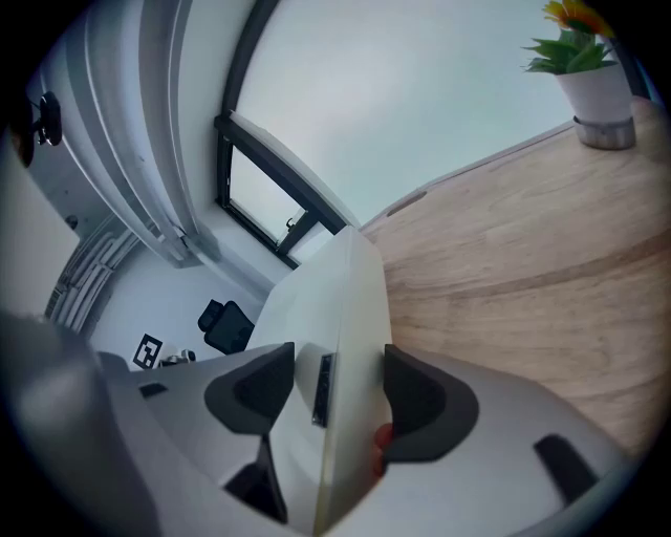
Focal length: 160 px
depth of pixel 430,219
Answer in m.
About 0.244 m

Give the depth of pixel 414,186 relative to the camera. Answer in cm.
About 65.1 cm

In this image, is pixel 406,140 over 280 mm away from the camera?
Yes

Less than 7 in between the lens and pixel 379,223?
No

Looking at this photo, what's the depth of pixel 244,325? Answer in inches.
About 55.0 in

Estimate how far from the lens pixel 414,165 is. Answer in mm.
About 579 mm

